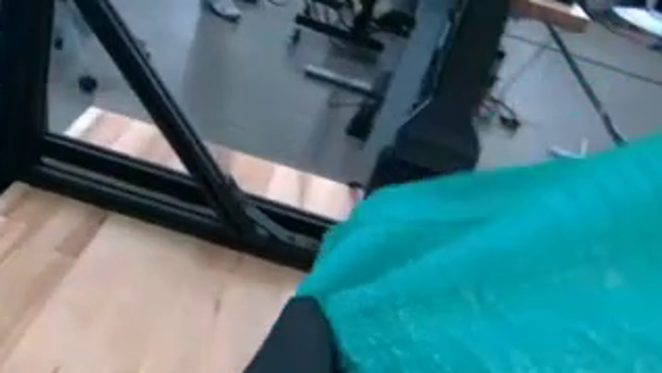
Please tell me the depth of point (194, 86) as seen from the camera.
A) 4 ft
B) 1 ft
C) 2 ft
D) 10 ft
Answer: D
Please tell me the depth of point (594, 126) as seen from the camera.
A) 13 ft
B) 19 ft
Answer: A
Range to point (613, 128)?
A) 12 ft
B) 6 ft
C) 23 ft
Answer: A
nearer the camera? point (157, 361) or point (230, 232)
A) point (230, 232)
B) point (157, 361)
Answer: B
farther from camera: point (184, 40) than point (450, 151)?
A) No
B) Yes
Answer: B
